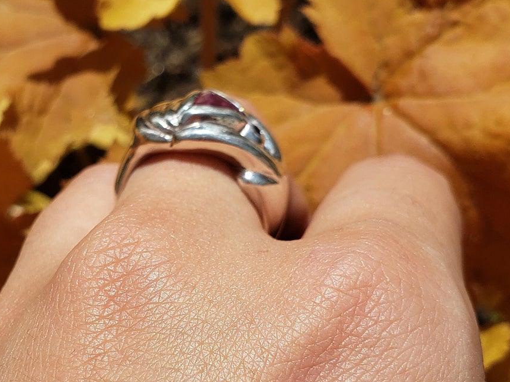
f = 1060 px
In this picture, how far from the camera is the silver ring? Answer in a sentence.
The depth is 135 mm.

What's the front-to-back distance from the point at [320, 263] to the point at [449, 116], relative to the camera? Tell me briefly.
Around 43 mm deeper.

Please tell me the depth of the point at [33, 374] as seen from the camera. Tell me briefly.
Somewhere near 120 mm.

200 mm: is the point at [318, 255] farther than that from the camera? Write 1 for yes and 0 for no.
0

